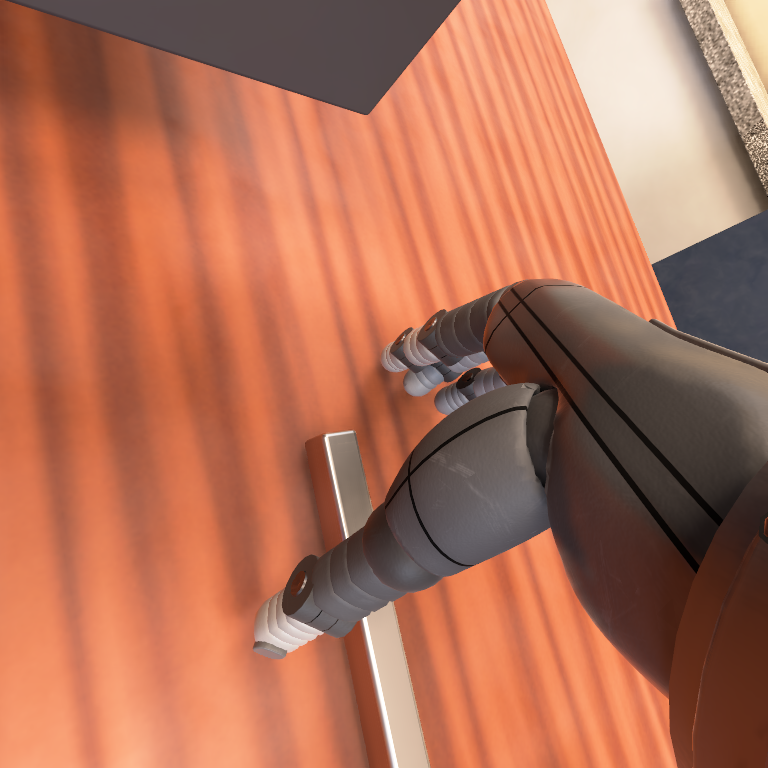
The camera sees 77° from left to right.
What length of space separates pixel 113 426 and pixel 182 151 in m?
0.102

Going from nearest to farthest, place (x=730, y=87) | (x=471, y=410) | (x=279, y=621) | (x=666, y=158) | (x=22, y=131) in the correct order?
(x=471, y=410) → (x=279, y=621) → (x=22, y=131) → (x=730, y=87) → (x=666, y=158)

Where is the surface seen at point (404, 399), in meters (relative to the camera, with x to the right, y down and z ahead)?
(0.009, 0.006, 0.200)

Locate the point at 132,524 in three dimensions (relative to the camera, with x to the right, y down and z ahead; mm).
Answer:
(-67, 37, 127)

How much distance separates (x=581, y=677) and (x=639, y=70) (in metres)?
1.619

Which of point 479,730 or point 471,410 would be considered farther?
point 479,730

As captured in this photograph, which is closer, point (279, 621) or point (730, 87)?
point (279, 621)

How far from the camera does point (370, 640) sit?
0.143m

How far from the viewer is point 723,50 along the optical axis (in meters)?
1.153

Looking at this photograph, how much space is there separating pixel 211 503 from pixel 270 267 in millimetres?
87

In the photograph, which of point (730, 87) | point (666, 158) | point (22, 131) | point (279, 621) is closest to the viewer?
point (279, 621)

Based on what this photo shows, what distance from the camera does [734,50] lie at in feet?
3.861

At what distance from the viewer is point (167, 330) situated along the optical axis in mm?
148

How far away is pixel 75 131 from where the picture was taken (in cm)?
14.9

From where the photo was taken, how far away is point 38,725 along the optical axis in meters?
0.105

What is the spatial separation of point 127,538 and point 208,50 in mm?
119

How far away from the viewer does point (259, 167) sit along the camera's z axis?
0.622 ft

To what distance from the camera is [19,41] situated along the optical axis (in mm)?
147

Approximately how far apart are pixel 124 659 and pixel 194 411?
0.066m

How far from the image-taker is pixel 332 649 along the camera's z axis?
0.149 m

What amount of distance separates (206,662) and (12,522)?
60 millimetres

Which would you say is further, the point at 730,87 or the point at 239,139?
the point at 730,87

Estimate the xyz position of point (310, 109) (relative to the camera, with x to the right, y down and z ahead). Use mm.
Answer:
(-33, -125, 218)
